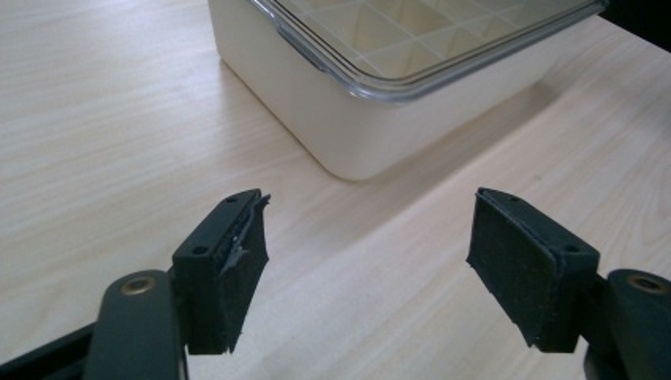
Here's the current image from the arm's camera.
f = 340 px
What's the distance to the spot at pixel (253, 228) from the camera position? It's about 3.6 inches away.
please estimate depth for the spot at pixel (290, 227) 8.2 inches, roughly.
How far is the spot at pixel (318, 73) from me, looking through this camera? Approximately 7.2 inches.
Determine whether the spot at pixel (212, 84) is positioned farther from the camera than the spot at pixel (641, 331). yes
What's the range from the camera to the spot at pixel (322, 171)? I'd say 9.3 inches.
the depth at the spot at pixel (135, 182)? 8.2 inches from the camera.
